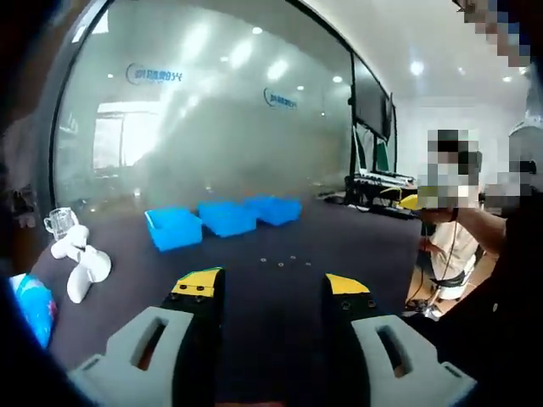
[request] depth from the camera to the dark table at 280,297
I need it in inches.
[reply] 8.9 inches
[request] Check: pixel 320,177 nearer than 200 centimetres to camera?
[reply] yep
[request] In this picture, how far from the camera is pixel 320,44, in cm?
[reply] 102.5 centimetres
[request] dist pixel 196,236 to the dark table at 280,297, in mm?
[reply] 242 millimetres
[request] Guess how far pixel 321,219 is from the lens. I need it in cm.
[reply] 60.2 centimetres
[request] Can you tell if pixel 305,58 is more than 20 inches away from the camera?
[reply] yep
